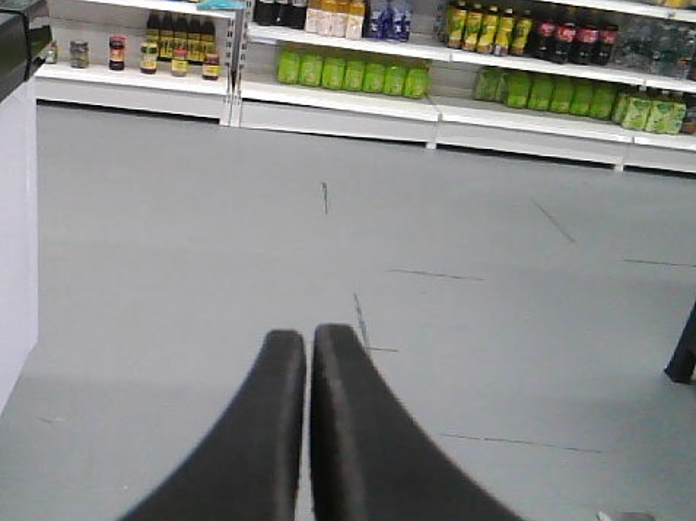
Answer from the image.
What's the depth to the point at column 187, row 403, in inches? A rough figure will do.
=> 61
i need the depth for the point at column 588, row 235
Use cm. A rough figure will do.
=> 275
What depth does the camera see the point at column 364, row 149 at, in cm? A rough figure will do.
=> 315
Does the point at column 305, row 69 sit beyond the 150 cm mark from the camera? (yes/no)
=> yes
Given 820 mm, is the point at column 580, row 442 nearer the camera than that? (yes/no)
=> no
